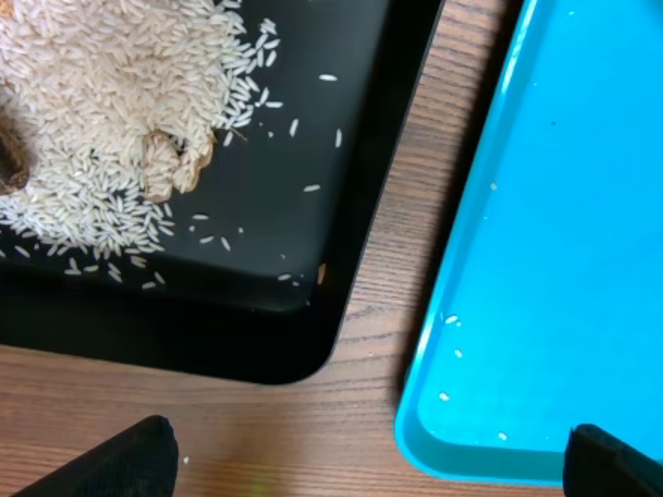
Input: Looking at the image, is the black tray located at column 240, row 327 situated on the gripper's left or right? Reply in plain English.
Output: To bring the tool in line with the black tray, nudge it left.
Input: Could you estimate how far the black tray is from the camera? Reply in plain English.
Output: Measured from the camera, the black tray is 22.7 cm away.
